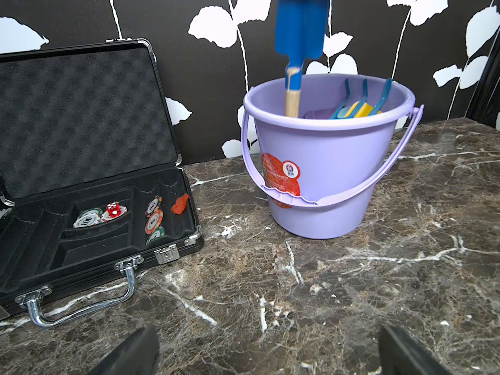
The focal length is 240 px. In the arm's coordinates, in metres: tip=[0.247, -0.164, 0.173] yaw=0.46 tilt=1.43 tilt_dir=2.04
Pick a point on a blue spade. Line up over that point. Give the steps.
Blue spade: at (298, 26)
Going straight down, the gripper lands: below the image
Error right in the image ≈ 0.036 m
Error up in the image ≈ 0.241 m
Image right, in the arm's axes = (cos(yaw), sin(yaw)) = (cos(0.46), sin(0.46)) = (0.896, 0.444)
Image up, in the arm's axes = (-sin(yaw), cos(yaw)) = (-0.444, 0.896)
Move = error right * image right + error up * image up = 0.036 * (0.896, 0.444) + 0.241 * (-0.444, 0.896) = (-0.075, 0.232) m
Target = tip + move = (0.247, -0.164) + (-0.075, 0.232) = (0.172, 0.068) m
Length of the move = sqrt((-0.075)^2 + 0.232^2) = 0.244 m
Lined up to begin with (within 0.02 m)? 0.244 >= 0.02, so no
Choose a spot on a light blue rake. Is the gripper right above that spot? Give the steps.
Light blue rake: at (364, 97)
Going straight down, the gripper lands: below the image
Error right in the image ≈ 0.148 m
Error up in the image ≈ 0.333 m
Image right, in the arm's axes = (cos(yaw), sin(yaw)) = (cos(0.46), sin(0.46)) = (0.896, 0.444)
Image up, in the arm's axes = (-sin(yaw), cos(yaw)) = (-0.444, 0.896)
Move = error right * image right + error up * image up = 0.148 * (0.896, 0.444) + 0.333 * (-0.444, 0.896) = (-0.015, 0.364) m
Target = tip + move = (0.247, -0.164) + (-0.015, 0.364) = (0.232, 0.200) m
Length of the move = sqrt((-0.015)^2 + 0.364^2) = 0.364 m
Lined up (within 0.02 m)? 0.364 >= 0.02, so no
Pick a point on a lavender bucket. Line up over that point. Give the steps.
Lavender bucket: at (323, 178)
Going straight down, the gripper lands: below the image
Error right in the image ≈ 0.065 m
Error up in the image ≈ 0.196 m
Image right, in the arm's axes = (cos(yaw), sin(yaw)) = (cos(0.46), sin(0.46)) = (0.896, 0.444)
Image up, in the arm's axes = (-sin(yaw), cos(yaw)) = (-0.444, 0.896)
Move = error right * image right + error up * image up = 0.065 * (0.896, 0.444) + 0.196 * (-0.444, 0.896) = (-0.029, 0.204) m
Target = tip + move = (0.247, -0.164) + (-0.029, 0.204) = (0.218, 0.040) m
Length of the move = sqrt((-0.029)^2 + 0.204^2) = 0.206 m
Lined up to begin with (within 0.02 m)? 0.206 >= 0.02, so no
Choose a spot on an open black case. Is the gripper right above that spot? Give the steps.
Open black case: at (77, 230)
Going straight down, the gripper lands: below the image
Error right in the image ≈ -0.299 m
Error up in the image ≈ 0.234 m
Image right, in the arm's axes = (cos(yaw), sin(yaw)) = (cos(0.46), sin(0.46)) = (0.896, 0.444)
Image up, in the arm's axes = (-sin(yaw), cos(yaw)) = (-0.444, 0.896)
Move = error right * image right + error up * image up = -0.299 * (0.896, 0.444) + 0.234 * (-0.444, 0.896) = (-0.372, 0.077) m
Target = tip + move = (0.247, -0.164) + (-0.372, 0.077) = (-0.125, -0.087) m
Length of the move = sqrt((-0.372)^2 + 0.077^2) = 0.380 m
Lined up (within 0.02 m)? 0.380 >= 0.02, so no
